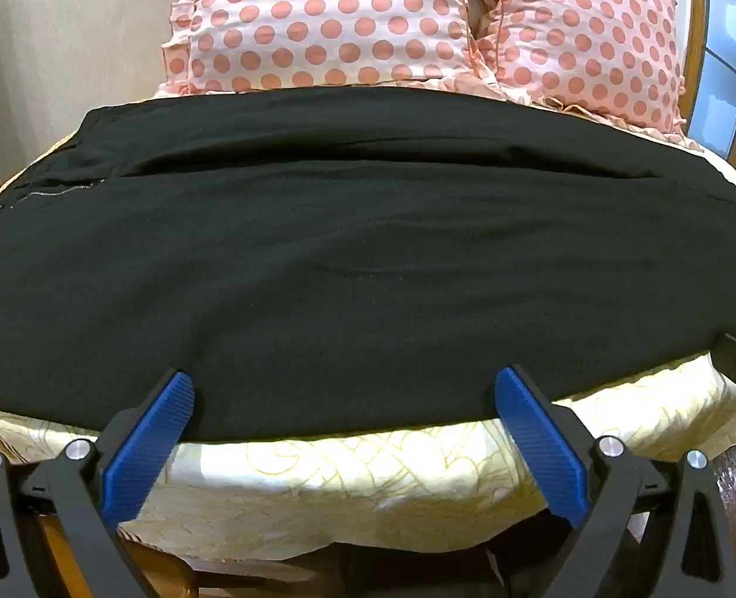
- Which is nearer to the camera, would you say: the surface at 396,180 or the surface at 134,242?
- the surface at 134,242
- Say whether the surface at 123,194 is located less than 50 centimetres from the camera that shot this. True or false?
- true
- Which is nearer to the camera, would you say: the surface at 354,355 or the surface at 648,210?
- the surface at 354,355
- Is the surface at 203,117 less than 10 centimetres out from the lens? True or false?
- false
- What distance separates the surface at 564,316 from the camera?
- 14.0 centimetres
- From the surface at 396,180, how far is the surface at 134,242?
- 16.1 centimetres
